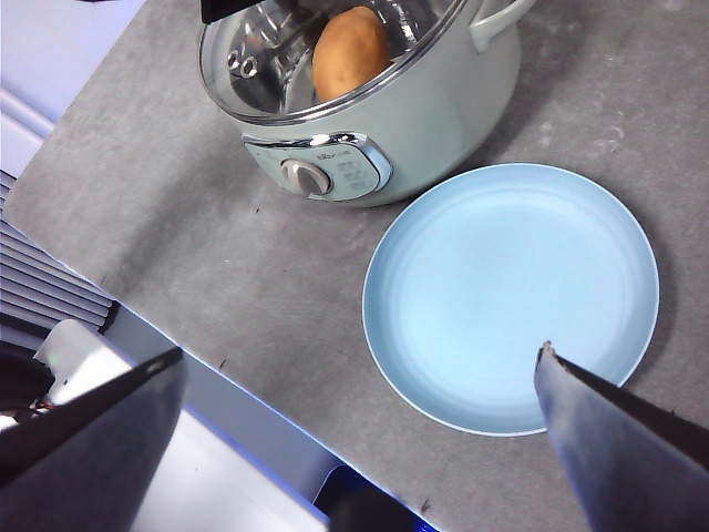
the lid near (257, 50) left or right of hand	left
the lid near (257, 50) depth estimate (cm)	46
axial distance tip to the handle near (485, 24) (cm)	24
